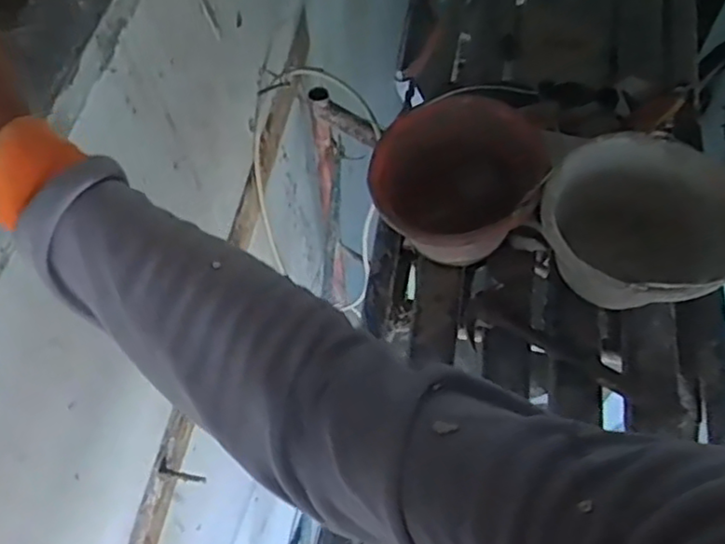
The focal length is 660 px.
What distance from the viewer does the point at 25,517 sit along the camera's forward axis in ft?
2.160

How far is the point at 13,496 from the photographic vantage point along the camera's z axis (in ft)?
2.097

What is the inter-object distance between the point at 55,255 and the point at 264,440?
159 millimetres

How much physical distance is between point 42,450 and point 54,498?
0.067 metres

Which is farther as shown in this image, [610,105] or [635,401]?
[610,105]

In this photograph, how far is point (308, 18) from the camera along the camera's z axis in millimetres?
1389

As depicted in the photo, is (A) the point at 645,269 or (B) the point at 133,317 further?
(A) the point at 645,269

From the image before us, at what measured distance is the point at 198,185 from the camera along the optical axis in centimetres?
95.9

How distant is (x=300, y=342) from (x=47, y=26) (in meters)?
0.442

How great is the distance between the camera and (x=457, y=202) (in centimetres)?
97.7

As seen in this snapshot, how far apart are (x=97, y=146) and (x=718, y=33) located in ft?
4.412

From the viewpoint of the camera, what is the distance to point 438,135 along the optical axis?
91.4cm

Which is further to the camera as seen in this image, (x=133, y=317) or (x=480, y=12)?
(x=480, y=12)

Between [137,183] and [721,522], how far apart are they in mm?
714

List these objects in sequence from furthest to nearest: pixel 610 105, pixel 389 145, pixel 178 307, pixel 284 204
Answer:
pixel 284 204 > pixel 610 105 > pixel 389 145 > pixel 178 307

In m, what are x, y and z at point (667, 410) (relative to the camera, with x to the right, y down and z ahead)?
(0.423, 0.192, 0.912)

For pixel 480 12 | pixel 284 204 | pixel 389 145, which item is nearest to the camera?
pixel 389 145

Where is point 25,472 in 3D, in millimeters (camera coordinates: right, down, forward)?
(-335, 200, 655)

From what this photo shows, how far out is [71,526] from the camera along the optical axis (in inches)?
29.29

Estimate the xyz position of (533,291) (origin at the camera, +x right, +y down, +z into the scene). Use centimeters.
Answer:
(26.1, 2.9, 100.4)

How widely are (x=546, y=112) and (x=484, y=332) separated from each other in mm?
329

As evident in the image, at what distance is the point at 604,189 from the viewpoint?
1.024 metres

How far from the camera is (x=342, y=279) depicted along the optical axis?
5.825 feet
